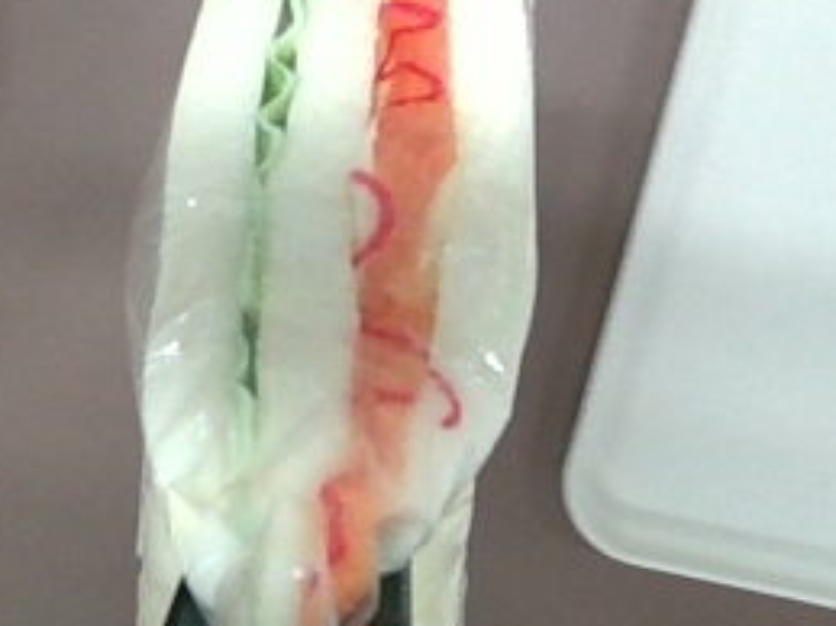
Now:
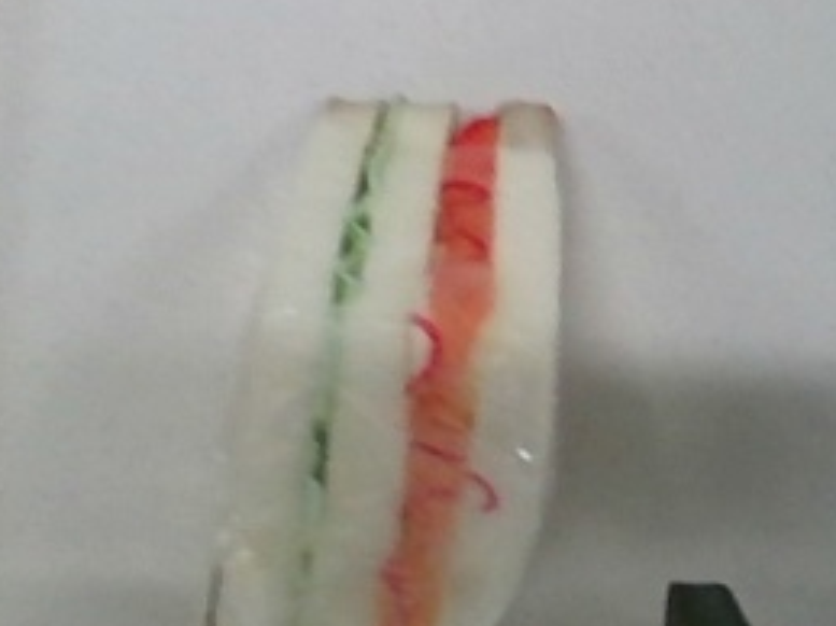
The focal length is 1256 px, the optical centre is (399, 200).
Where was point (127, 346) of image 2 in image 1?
[745, 257]
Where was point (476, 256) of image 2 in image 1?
moved
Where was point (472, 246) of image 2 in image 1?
moved
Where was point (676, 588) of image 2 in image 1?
on the gripper
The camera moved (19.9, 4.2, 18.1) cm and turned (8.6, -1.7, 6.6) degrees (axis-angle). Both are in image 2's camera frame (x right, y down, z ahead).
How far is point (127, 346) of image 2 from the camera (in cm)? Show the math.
In image 1: (745, 257)
Lens distortion: small
Corrected for the turn = (745, 257) rotated by (-8.6, 1.7, -6.6) degrees = (807, 406)
Disparity in x = 807 - 127 = 680 px
Pixels from centre = 807 - 399 = 408 px
Depth = (focal length × move right - pixels from centre × move ahead) / disparity = (1256 × 19.9 - 408 × 18.1) / 680 = (24994.4 - 7384.8) / 680 = 17609.6 / 680 = 25.9 cm
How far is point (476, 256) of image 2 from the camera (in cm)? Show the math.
In image 1: it moved, so can't triangulate
Depth by eye ≈ 22.0 cm
